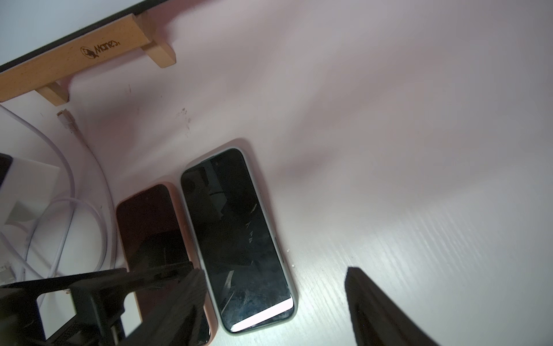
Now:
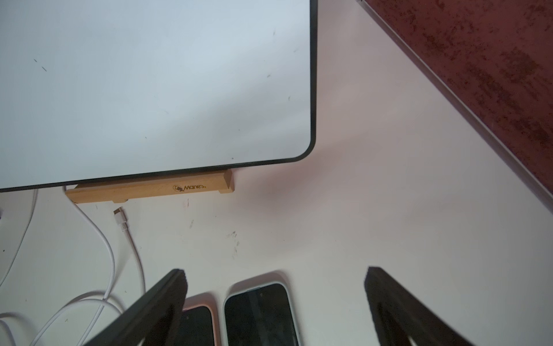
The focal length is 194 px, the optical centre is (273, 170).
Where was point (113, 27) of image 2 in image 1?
out of view
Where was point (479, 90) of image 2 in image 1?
out of view
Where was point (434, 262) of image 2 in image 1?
[426, 90]
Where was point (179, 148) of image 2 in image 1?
out of view
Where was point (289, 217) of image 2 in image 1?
[242, 77]
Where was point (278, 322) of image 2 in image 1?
[236, 186]
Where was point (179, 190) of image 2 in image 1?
[92, 55]
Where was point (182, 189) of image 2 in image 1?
[94, 52]
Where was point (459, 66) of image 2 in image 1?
out of view
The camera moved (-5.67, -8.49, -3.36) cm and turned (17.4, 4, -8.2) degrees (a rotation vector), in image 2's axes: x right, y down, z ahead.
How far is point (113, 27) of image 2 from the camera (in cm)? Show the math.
In image 1: out of view, so can't triangulate
Estimated depth ~ 14.3 cm
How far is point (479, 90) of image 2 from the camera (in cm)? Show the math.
In image 1: out of view, so can't triangulate
Estimated depth ~ 29.0 cm
